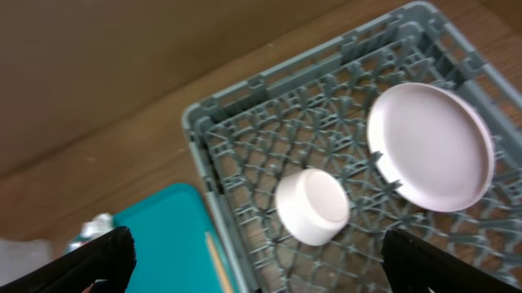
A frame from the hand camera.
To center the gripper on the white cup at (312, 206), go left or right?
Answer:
From what I can see, right.
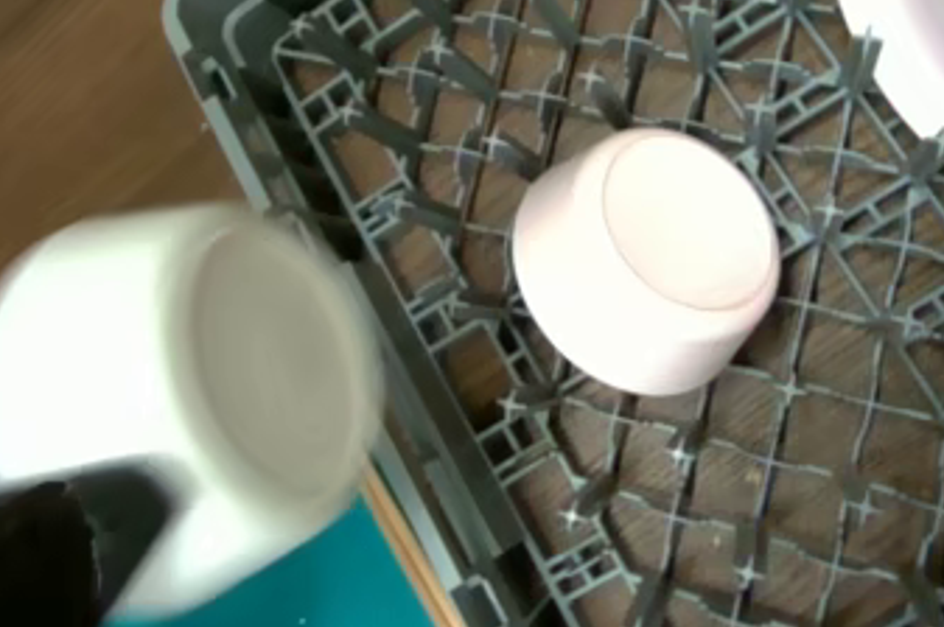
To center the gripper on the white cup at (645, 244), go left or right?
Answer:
From what I can see, right.
